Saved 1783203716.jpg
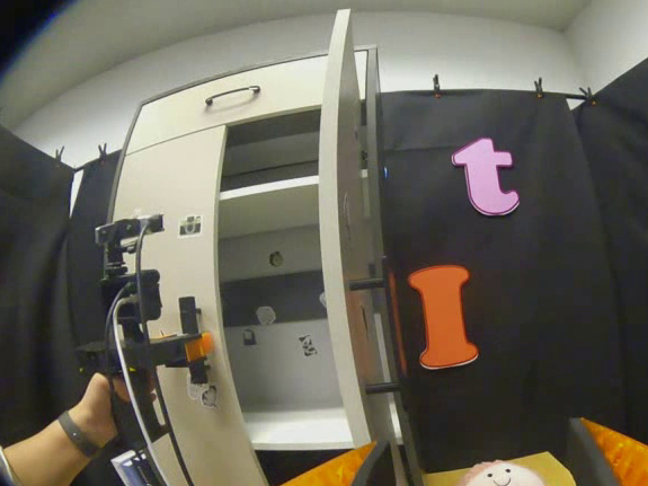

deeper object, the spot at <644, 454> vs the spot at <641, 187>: spot at <641, 187>
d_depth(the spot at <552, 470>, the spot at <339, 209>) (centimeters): 32.2
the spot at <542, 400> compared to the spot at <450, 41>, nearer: spot at <542, 400>
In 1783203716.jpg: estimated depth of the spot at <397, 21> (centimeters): 150.3
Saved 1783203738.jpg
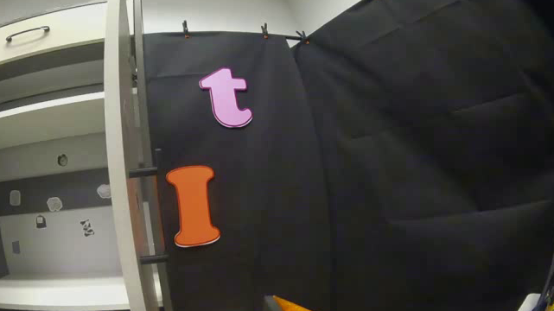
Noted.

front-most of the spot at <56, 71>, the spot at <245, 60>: spot at <56, 71>
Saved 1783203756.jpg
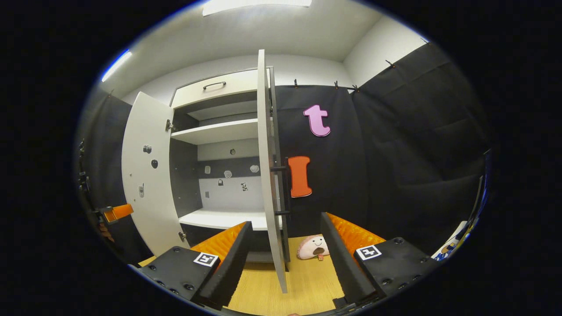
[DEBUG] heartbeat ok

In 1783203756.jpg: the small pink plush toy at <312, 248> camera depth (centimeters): 58.4
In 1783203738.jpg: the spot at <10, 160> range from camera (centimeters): 50.6
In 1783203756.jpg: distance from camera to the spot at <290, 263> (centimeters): 56.2
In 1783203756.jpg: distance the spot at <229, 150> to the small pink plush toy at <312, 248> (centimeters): 74.0
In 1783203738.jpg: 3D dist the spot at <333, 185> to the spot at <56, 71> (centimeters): 95.5
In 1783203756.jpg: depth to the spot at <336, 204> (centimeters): 86.7
